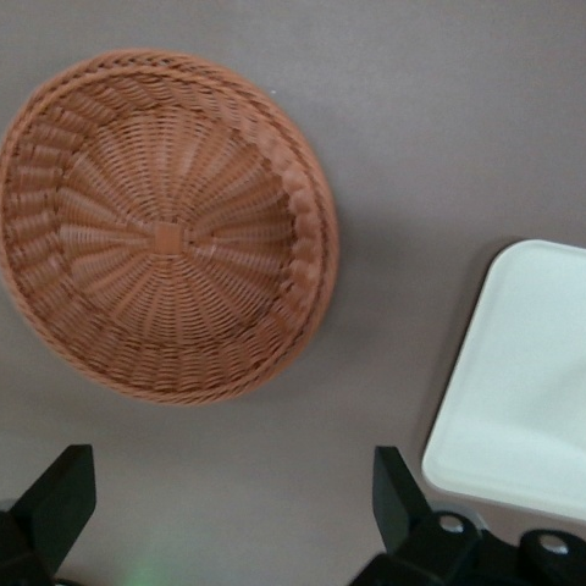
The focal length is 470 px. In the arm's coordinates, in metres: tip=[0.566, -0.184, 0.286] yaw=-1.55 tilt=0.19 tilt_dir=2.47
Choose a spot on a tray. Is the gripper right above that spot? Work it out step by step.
Tray: at (538, 379)
Where the gripper would land: (293, 268)
Gap right in the image: about 0.228 m
Gap up in the image: about -0.110 m
Image right, in the arm's axes = (cos(yaw), sin(yaw)) = (cos(-1.55), sin(-1.55)) = (0.021, -1.000)
Image up, in the arm's axes = (-sin(yaw), cos(yaw)) = (1.000, 0.021)
Move = gap right * image right + gap up * image up = 0.228 * (0.021, -1.000) + (-0.110) * (1.000, 0.021) = (-0.105, -0.230) m
Goal = tip + move = (0.566, -0.184) + (-0.105, -0.230) = (0.461, -0.414) m
Distance to move = sqrt((-0.105)^2 + (-0.230)^2) = 0.253 m
Lined up (within 0.02 m)? 0.253 >= 0.02, so no
